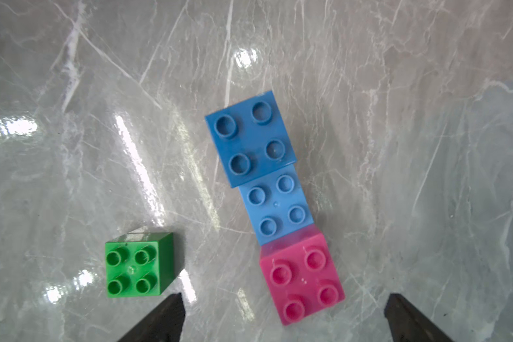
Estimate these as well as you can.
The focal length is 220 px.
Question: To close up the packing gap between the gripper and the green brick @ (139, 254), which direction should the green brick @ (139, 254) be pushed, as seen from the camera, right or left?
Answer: Right

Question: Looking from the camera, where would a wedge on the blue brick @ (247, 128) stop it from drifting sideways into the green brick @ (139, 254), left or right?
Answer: Left

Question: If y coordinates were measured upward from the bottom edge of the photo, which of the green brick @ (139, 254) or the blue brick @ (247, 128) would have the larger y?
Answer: The blue brick

